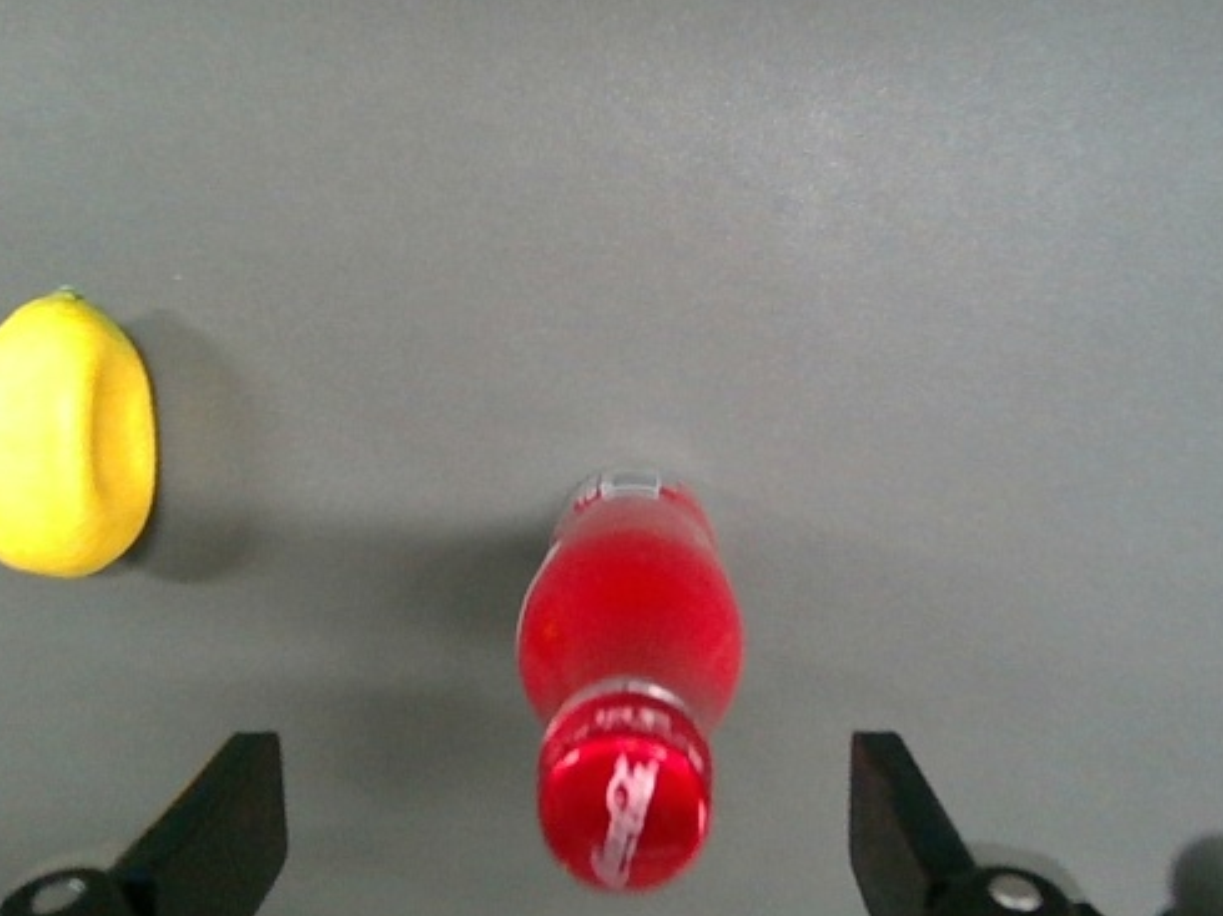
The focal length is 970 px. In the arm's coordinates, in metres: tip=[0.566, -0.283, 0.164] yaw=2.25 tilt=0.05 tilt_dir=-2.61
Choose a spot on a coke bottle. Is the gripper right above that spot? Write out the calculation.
Coke bottle: pixel (627, 642)
Going straight down, the gripper lands at: (554, 751)
Error right in the picture ≈ 0.012 m
Error up in the picture ≈ 0.012 m
Picture right, in the arm's axes = (cos(yaw), sin(yaw)) = (cos(2.25), sin(2.25)) = (-0.628, 0.778)
Picture up, in the arm's axes = (-sin(yaw), cos(yaw)) = (-0.778, -0.628)
Move = error right × picture right + error up × picture up = 0.012 × (-0.628, 0.778) + 0.012 × (-0.778, -0.628) = (-0.017, 0.002) m
Goal = tip + move = (0.566, -0.283) + (-0.017, 0.002) = (0.549, -0.281) m
Length of the move = √((-0.017)² + 0.002²) = 0.017 m
Lined up (within 0.02 m)? 0.017 < 0.02, so yes
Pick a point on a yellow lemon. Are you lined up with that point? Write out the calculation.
Yellow lemon: pixel (53, 440)
Going straight down, the gripper lands at: (554, 751)
Error right in the picture ≈ -0.148 m
Error up in the picture ≈ 0.041 m
Picture right, in the arm's axes = (cos(yaw), sin(yaw)) = (cos(2.25), sin(2.25)) = (-0.628, 0.778)
Picture up, in the arm's axes = (-sin(yaw), cos(yaw)) = (-0.778, -0.628)
Move = error right × picture right + error up × picture up = -0.148 × (-0.628, 0.778) + 0.041 × (-0.778, -0.628) = (0.061, -0.141) m
Goal = tip + move = (0.566, -0.283) + (0.061, -0.141) = (0.627, -0.424) m
Length of the move = √(0.061² + (-0.141)²) = 0.154 m
Lined up (within 0.02 m)? 0.154 ≥ 0.02, so no
